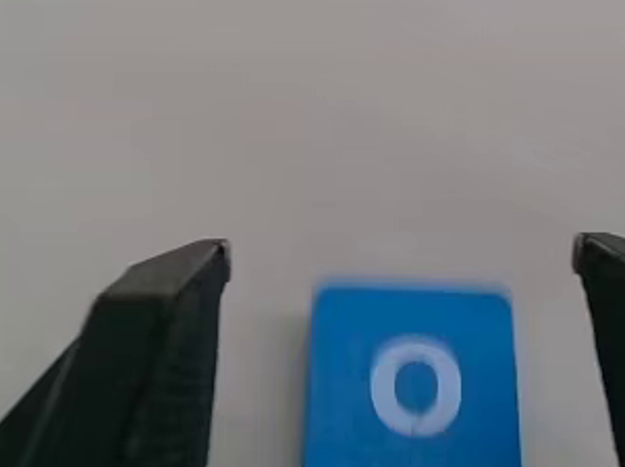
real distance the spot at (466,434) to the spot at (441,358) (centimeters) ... 1.2
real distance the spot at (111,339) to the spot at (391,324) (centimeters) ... 6.1
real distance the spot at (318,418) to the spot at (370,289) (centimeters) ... 2.2
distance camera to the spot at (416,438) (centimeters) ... 11.6
